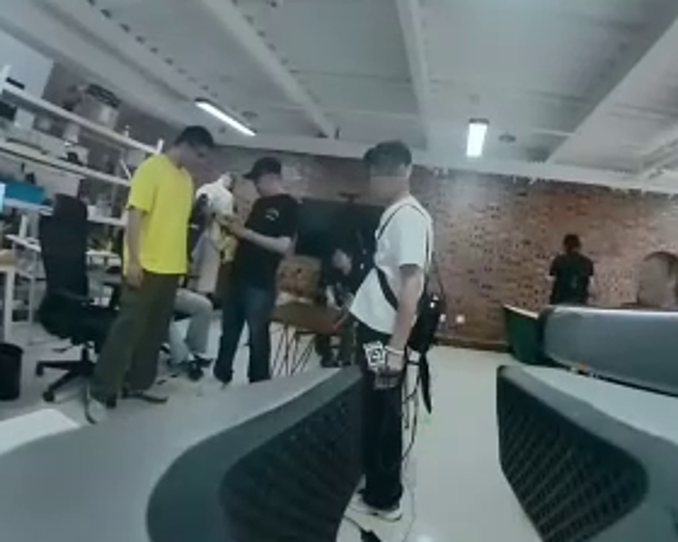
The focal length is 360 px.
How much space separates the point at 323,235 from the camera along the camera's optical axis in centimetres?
443.1

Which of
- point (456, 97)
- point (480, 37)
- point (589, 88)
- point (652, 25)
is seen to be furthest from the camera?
point (456, 97)

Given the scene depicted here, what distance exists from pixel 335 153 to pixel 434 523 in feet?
14.929

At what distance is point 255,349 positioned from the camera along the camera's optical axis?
8.499ft

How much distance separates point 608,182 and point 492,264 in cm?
211.6

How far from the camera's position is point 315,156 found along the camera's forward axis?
517.5cm

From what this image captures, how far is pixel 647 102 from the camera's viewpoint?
8.065 feet

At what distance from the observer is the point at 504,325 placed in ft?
15.198

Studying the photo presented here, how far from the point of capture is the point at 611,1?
1434mm

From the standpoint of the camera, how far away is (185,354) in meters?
3.020

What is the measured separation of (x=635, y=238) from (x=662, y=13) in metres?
3.726

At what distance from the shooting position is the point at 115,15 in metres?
2.901

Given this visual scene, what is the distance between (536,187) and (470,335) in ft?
7.408

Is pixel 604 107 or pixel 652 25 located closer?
pixel 652 25

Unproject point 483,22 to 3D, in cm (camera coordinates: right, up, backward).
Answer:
(97.2, 177.3, -208.0)

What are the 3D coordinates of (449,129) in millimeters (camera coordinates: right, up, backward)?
(1379, 1813, -4310)

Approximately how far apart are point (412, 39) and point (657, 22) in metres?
1.724

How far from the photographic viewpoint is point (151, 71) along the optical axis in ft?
12.419

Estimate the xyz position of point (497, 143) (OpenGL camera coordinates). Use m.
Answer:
(2.094, 1.675, -4.364)

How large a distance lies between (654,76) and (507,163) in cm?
256.4

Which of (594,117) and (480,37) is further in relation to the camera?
(594,117)

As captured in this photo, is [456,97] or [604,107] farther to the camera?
[456,97]

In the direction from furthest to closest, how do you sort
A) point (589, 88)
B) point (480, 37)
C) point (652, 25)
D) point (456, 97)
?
point (456, 97), point (589, 88), point (480, 37), point (652, 25)
